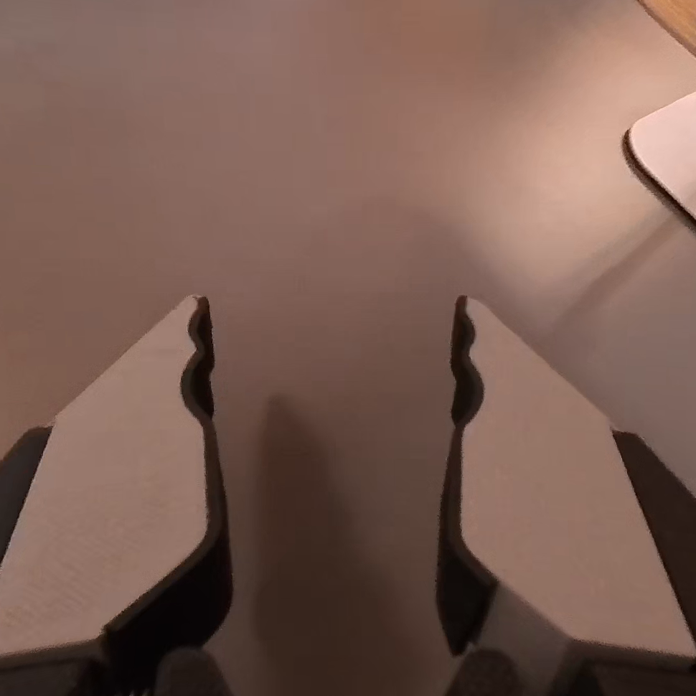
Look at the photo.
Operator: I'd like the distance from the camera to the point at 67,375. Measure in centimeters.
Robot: Roughly 17.5 centimeters from the viewpoint.
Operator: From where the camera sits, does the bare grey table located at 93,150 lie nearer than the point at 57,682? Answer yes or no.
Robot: No.
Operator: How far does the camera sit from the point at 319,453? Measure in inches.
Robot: The depth is 7.3 inches.
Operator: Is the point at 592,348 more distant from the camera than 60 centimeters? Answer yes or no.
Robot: No.
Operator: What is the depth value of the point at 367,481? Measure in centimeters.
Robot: Somewhere near 18.5 centimeters.
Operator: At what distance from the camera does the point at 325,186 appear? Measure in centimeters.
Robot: 24.1 centimeters.
